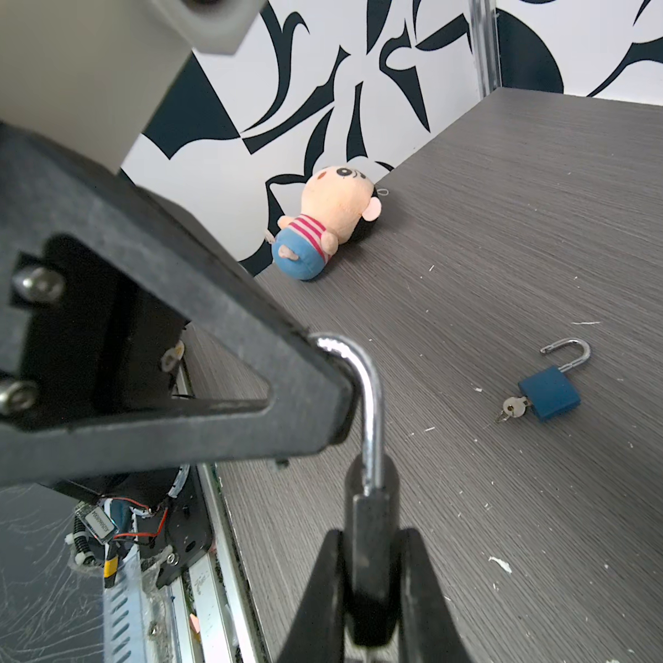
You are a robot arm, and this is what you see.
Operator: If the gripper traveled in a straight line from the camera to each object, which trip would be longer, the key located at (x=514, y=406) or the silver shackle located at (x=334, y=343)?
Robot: the key
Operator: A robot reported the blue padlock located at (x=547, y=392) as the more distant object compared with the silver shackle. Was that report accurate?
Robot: yes
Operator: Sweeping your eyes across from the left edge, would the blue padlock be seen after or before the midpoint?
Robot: after
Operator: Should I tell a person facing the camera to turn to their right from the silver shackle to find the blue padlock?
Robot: no
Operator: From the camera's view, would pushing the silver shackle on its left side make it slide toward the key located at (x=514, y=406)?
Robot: yes
